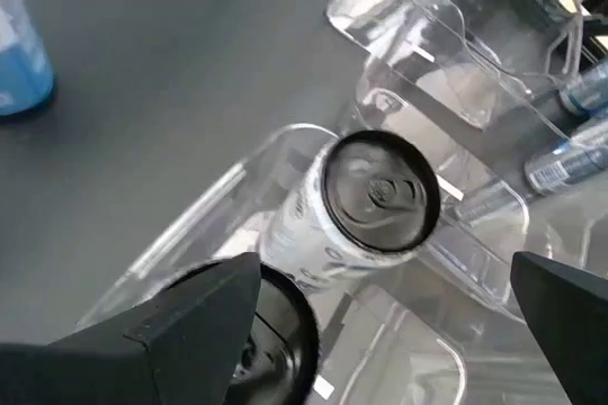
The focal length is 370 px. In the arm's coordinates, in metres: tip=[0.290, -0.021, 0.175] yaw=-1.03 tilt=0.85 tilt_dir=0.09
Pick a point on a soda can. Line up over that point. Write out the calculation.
Soda can: at (352, 224)
Spot straight below the gripper: (254, 320)
Error right in the picture ≈ -0.002 m
Error up in the picture ≈ 0.020 m
Picture right, in the arm's axes = (cos(yaw), sin(yaw)) = (cos(-1.03), sin(-1.03)) = (0.515, -0.857)
Picture up, in the arm's axes = (-sin(yaw), cos(yaw)) = (0.857, 0.515)
Move = error right * picture right + error up * picture up = -0.002 * (0.515, -0.857) + 0.020 * (0.857, 0.515) = (0.016, 0.012) m
New position = tip + move = (0.290, -0.021) + (0.016, 0.012) = (0.306, -0.009) m
Distance to move = sqrt(0.016^2 + 0.012^2) = 0.02000 m
Lined up before moving (within 0.02 m)? 0.02000 >= 0.02, so no
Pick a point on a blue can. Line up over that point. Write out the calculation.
Blue can: at (19, 68)
Spot straight below the gripper: (254, 320)
Error right in the picture ≈ -0.160 m
Error up in the picture ≈ 0.133 m
Picture right, in the arm's axes = (cos(yaw), sin(yaw)) = (cos(-1.03), sin(-1.03)) = (0.515, -0.857)
Picture up, in the arm's axes = (-sin(yaw), cos(yaw)) = (0.857, 0.515)
Move = error right * picture right + error up * picture up = -0.160 * (0.515, -0.857) + 0.133 * (0.857, 0.515) = (0.032, 0.206) m
New position = tip + move = (0.290, -0.021) + (0.032, 0.206) = (0.322, 0.185) m
Distance to move = sqrt(0.032^2 + 0.206^2) = 0.208 m
Lined up before moving (within 0.02 m)? 0.208 >= 0.02, so no
